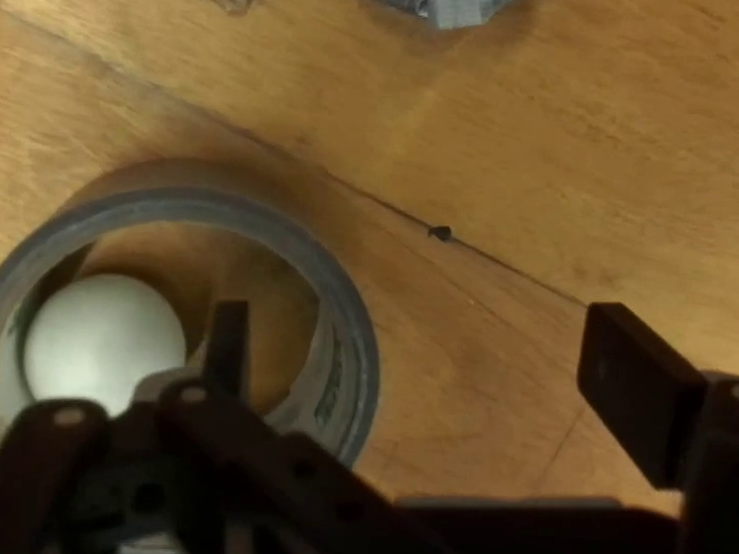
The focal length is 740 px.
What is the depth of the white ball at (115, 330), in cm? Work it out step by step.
Physical size ~ 3.9 cm
Edges: (32, 394), (162, 296)
Apparent size = sqrt((162 - 32)**2 + (394 - 296)**2) = 163 px
Distance = focal length * physical size / apparent size = 740 * 3.9 / 163 = 17.7 cm
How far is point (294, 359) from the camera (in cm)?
21.7
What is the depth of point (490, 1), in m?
0.165
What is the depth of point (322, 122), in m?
0.201
